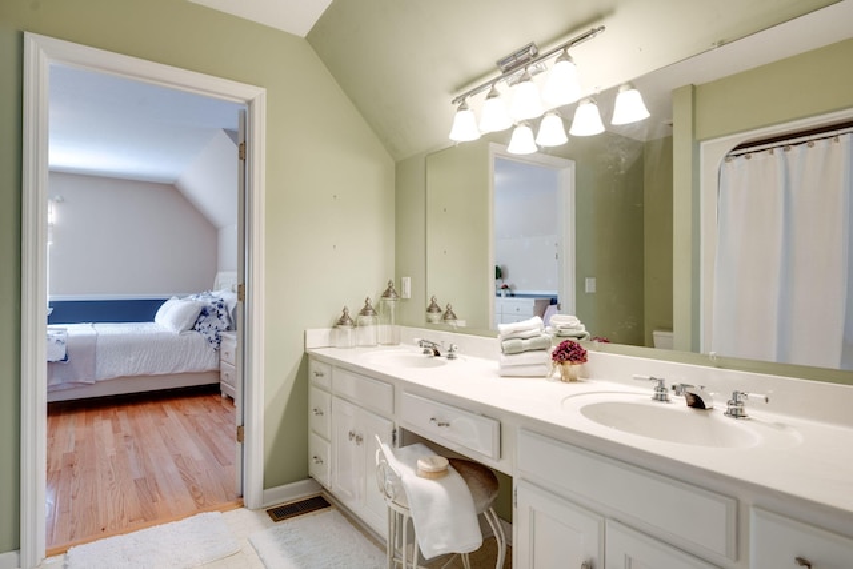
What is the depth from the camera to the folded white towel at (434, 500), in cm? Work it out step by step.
Edges: (378, 435), (431, 559)
Real size parallel to the image plane ≈ 40.4 cm
Apparent size = √((431 - 378)² + (559 - 435)²) = 135 px
Focal length ≈ 480 px
Distance from the camera = focal length × real size / apparent size = 480 × 40.4 / 135 = 143.6 cm
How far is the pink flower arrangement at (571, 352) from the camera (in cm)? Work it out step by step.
Edges: (551, 353), (587, 353)
Real size parallel to the image plane ≈ 13.0 cm
Apparent size = 587 - 551 = 36 px
Distance from the camera = focal length × real size / apparent size = 480 × 13.0 / 36 = 173.3 cm
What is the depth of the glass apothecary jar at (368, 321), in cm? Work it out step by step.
Edges: (367, 297), (367, 346)
Real size parallel to the image plane ≈ 28.0 cm
Apparent size = 346 - 297 = 49 px
Distance from the camera = focal length × real size / apparent size = 480 × 28.0 / 49 = 274.3 cm
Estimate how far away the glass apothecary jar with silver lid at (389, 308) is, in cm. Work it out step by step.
Edges: (389, 280), (387, 344)
Real size parallel to the image plane ≈ 38.6 cm
Apparent size = √((389 - 387)² + (344 - 280)²) = 64 px
Distance from the camera = focal length × real size / apparent size = 480 × 38.6 / 64 = 289.5 cm
